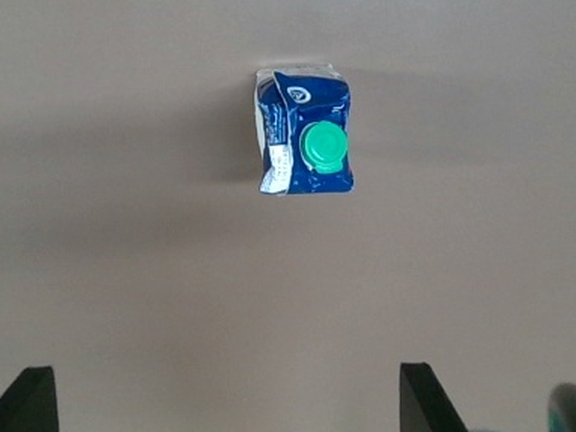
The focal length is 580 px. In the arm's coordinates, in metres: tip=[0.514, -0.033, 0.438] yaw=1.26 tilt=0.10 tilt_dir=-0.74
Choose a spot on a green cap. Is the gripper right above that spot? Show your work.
Green cap: pixel (321, 140)
Where the gripper would land: (262, 174)
Offset right in the picture ≈ 0.041 m
Offset up in the picture ≈ 0.024 m
Picture right, in the arm's axes = (cos(yaw), sin(yaw)) = (cos(1.26), sin(1.26)) = (0.306, 0.952)
Picture up, in the arm's axes = (-sin(yaw), cos(yaw)) = (-0.952, 0.306)
Move = offset right × picture right + offset up × picture up = 0.041 × (0.306, 0.952) + 0.024 × (-0.952, 0.306) = (-0.010, 0.046) m
Goal = tip + move = (0.514, -0.033) + (-0.010, 0.046) = (0.504, 0.013) m
Distance to move = √((-0.010)² + 0.046²) = 0.047 m
Lined up (within 0.02 m)? 0.047 ≥ 0.02, so no
